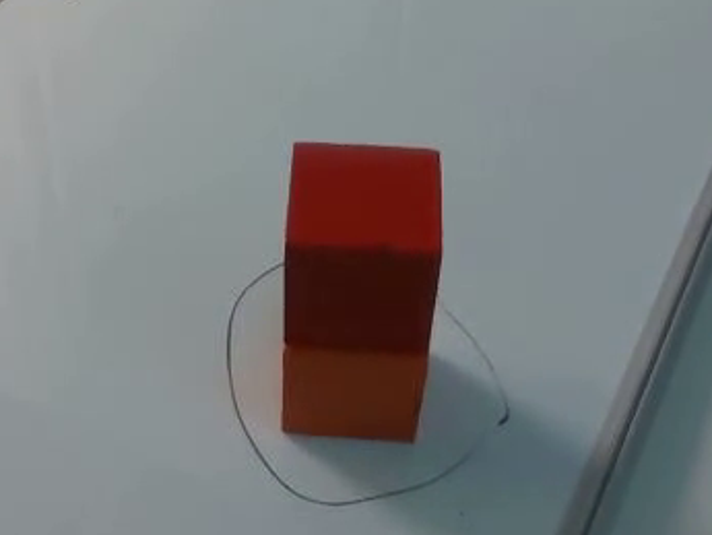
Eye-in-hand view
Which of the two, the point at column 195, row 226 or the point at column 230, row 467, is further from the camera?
Of the point at column 195, row 226 and the point at column 230, row 467, the one with the larger depth is the point at column 195, row 226.
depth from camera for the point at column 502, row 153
Along the camera's viewing axis, the point at column 502, row 153 is 57.7 cm out.
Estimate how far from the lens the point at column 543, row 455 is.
Measured from the camera, the point at column 543, row 455 is 45.9 cm away.
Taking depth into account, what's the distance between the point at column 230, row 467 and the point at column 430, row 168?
A straight line from the point at column 230, row 467 to the point at column 430, row 168 would be 13.0 cm long.
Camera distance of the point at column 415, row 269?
The camera's distance to the point at column 415, row 269 comes out to 39.2 cm.
